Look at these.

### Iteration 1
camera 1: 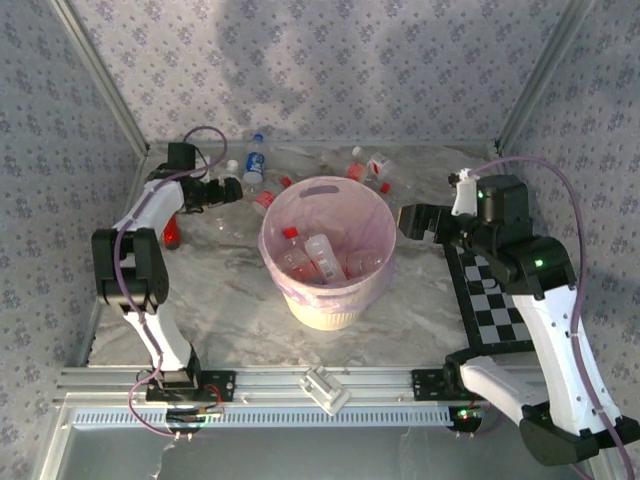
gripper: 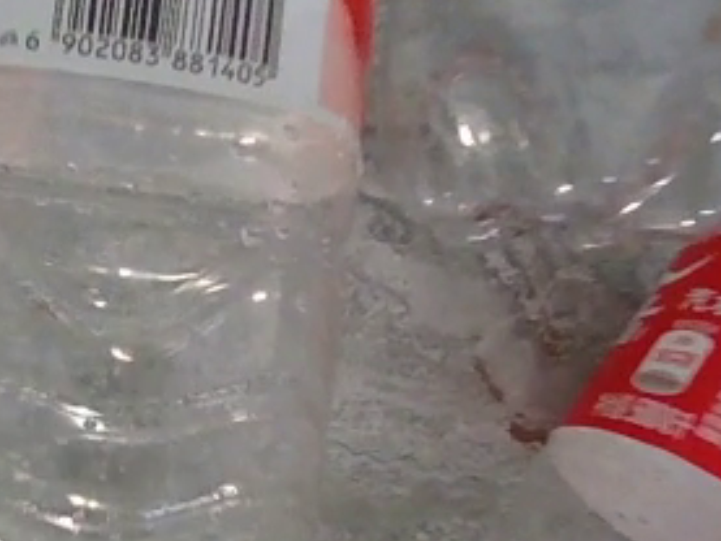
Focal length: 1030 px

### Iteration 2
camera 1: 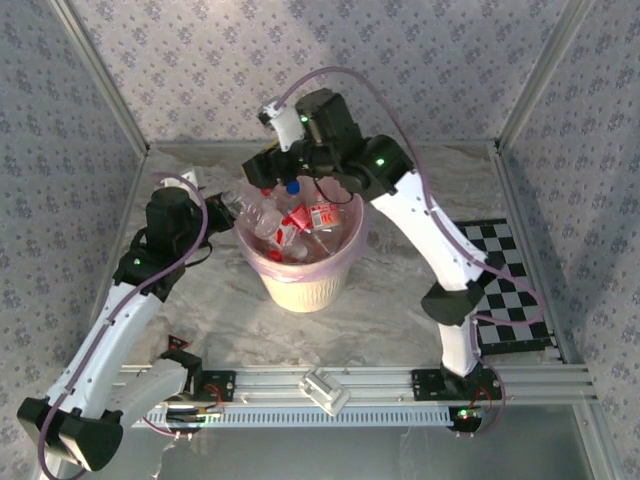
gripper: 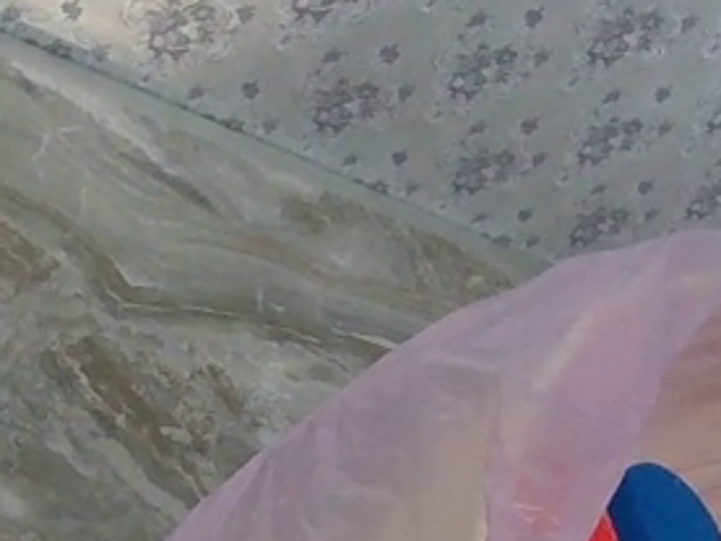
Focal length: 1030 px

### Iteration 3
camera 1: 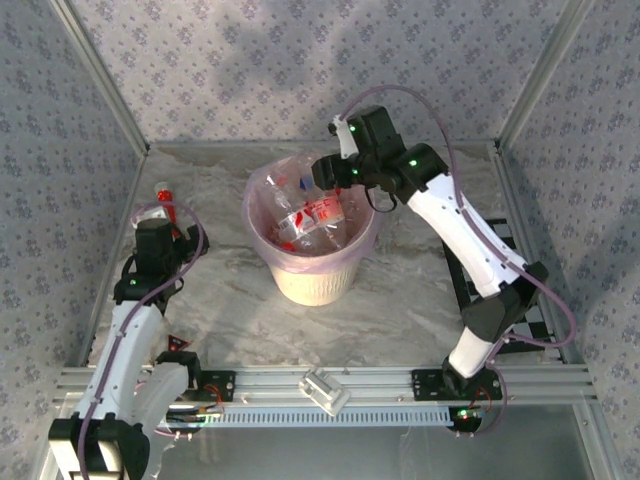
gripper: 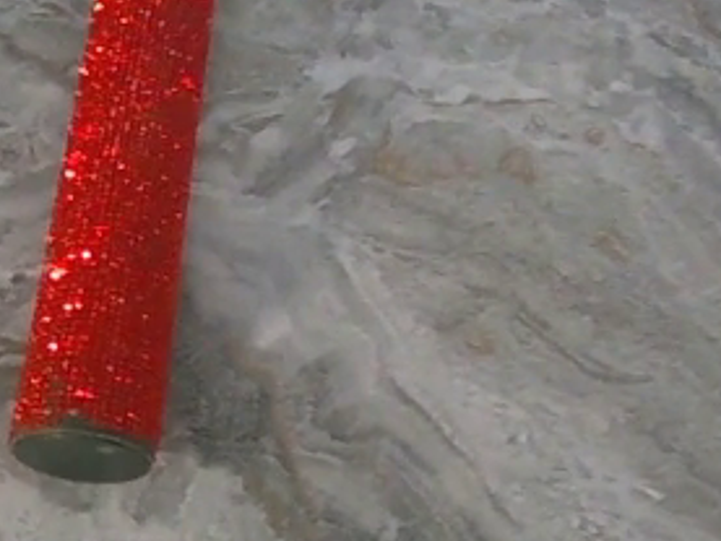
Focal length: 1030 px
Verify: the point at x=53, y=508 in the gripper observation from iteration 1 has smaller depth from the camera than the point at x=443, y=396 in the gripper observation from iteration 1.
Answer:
yes
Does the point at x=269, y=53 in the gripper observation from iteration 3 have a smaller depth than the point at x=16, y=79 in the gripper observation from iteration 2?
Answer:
yes
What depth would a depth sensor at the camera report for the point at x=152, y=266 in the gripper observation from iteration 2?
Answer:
52.7 centimetres
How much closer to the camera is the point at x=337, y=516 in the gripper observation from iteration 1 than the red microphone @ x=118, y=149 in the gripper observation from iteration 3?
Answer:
10.2 centimetres
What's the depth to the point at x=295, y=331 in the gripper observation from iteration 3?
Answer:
31.4 centimetres
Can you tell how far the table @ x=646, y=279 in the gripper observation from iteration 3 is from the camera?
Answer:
34.5 centimetres
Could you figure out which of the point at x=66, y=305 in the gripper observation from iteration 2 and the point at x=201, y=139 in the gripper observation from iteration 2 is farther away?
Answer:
the point at x=201, y=139 in the gripper observation from iteration 2
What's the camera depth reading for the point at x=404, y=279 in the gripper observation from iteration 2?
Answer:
65.1 centimetres
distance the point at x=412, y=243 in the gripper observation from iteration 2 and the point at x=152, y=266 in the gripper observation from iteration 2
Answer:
20.9 centimetres
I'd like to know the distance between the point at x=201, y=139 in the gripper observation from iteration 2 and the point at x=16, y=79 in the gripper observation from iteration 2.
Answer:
11.2 centimetres
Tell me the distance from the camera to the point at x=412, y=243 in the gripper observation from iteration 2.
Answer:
68.1 centimetres
